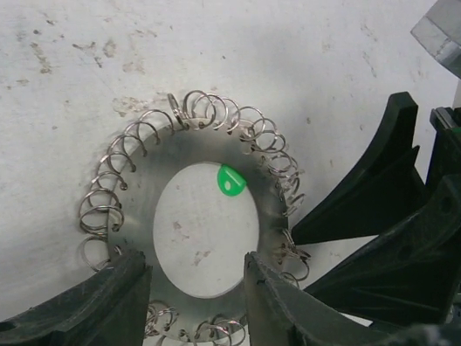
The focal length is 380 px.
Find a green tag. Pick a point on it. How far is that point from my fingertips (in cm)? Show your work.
Where the fingertips would meet: pixel (193, 257), depth ≈ 14.9 cm
Green tag: pixel (230, 181), depth ≈ 25.5 cm
Forward = object depth − fingertip depth = 25.5 − 14.9 = 10.6 cm
Right of the fingertips ≈ 2.1 cm
Down from the fingertips ≈ -3.9 cm
Distance = √(forward² + right² + down²) = √(10.6² + 2.1² + (-3.9)²) = 11.5 cm
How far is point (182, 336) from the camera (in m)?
0.226
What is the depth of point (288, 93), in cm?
29.5
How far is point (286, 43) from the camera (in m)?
0.296
